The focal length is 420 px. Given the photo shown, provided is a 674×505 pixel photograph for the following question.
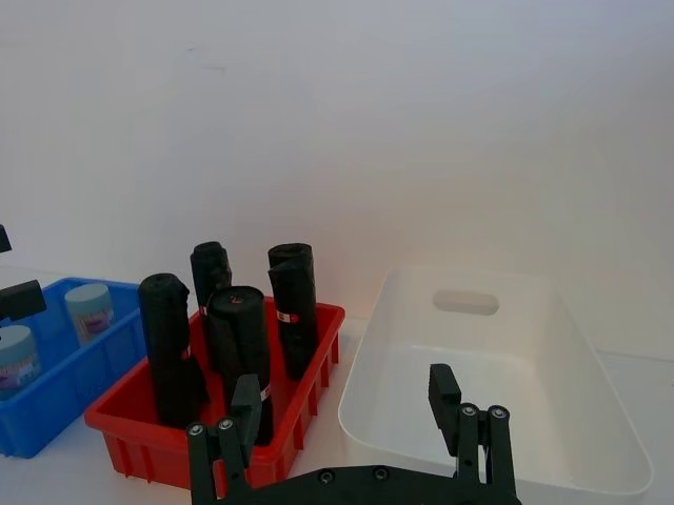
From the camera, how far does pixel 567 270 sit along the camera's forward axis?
0.519 metres

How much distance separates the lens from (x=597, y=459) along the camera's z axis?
313 millimetres

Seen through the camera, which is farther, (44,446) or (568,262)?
(568,262)

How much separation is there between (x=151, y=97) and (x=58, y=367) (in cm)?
38.1

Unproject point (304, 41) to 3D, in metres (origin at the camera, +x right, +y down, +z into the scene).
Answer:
(-0.037, -0.260, 0.506)

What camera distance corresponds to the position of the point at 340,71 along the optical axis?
0.507 meters

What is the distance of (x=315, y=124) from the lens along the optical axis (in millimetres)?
540

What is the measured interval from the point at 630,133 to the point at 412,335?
33.9cm

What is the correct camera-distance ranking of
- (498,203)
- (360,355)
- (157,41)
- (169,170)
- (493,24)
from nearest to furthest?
(360,355) → (493,24) → (498,203) → (157,41) → (169,170)

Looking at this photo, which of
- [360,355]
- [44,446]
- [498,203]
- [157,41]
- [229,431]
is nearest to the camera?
[229,431]

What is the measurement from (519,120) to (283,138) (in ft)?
0.962

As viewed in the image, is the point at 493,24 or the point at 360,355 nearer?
the point at 360,355

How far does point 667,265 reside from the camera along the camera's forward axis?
19.08 inches

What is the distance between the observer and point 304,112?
53.7cm

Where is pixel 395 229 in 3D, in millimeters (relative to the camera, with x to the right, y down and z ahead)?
(81, -31, 562)

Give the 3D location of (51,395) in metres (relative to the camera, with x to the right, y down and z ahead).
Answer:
(-0.276, 0.138, 0.399)

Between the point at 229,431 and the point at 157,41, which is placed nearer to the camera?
the point at 229,431

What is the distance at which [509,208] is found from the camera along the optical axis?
0.511 meters

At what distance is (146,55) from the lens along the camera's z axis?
566 mm

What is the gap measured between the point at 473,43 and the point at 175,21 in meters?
0.379

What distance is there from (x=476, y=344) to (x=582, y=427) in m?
0.183

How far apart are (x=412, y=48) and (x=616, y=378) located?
0.463 m

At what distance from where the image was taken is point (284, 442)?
32.3 cm
